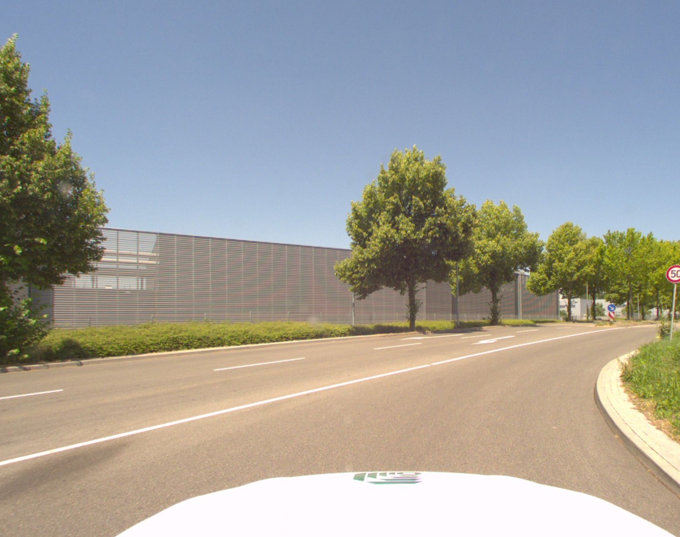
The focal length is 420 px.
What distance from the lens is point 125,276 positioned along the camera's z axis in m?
31.9

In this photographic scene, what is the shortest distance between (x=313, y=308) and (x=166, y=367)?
2665cm

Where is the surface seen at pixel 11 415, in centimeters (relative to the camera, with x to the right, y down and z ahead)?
(-483, 218, 655)

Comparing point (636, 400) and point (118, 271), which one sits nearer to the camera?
point (636, 400)

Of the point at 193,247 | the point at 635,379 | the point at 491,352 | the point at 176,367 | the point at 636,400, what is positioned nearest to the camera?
the point at 636,400

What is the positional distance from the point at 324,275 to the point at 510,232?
16.5 m

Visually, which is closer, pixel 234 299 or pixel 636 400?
pixel 636 400

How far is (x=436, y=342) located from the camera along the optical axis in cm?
1697

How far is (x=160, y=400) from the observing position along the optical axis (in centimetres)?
734

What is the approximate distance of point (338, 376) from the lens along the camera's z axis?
30.3 feet

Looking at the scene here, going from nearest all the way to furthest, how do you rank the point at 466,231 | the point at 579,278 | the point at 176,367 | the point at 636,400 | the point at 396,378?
the point at 636,400
the point at 396,378
the point at 176,367
the point at 466,231
the point at 579,278

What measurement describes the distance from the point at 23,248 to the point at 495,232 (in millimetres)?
25716

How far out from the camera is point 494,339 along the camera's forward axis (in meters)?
17.8

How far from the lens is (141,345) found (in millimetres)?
17389

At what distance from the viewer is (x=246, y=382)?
876 cm

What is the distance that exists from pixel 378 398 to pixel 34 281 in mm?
11865

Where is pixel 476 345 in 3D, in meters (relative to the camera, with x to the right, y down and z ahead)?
(5.33, 2.92, 15.50)

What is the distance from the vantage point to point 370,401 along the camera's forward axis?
21.9 feet

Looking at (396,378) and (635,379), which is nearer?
(635,379)

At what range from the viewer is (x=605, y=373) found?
827 centimetres

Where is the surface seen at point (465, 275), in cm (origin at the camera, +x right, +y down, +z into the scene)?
(885, 47, 2847)

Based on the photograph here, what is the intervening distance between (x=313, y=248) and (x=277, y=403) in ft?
105

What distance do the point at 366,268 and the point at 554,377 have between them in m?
14.9
